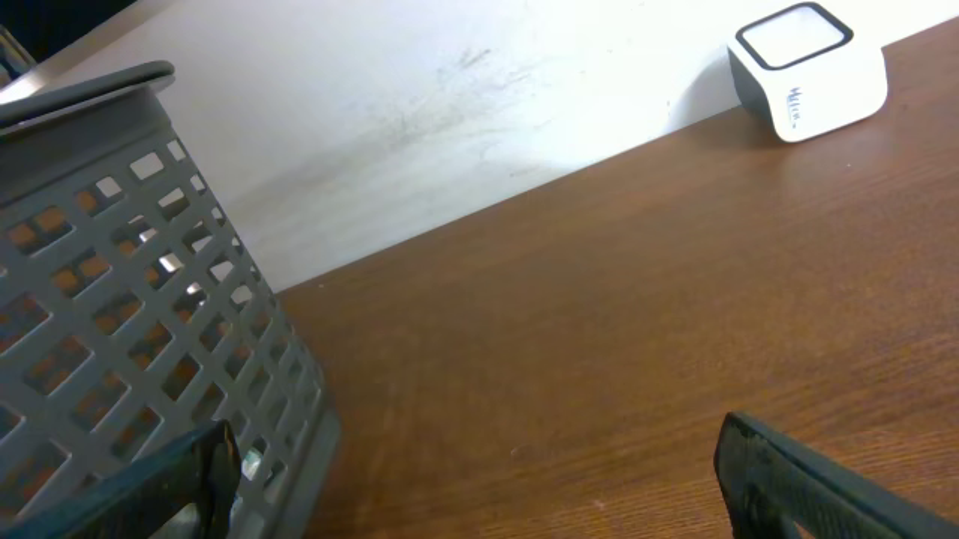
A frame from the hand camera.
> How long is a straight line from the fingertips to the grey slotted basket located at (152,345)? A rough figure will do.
~26 cm
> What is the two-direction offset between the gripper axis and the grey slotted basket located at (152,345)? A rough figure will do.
left: 19 cm; down: 9 cm
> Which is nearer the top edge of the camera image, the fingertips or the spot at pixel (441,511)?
the fingertips
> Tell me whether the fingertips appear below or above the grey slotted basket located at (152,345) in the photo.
below
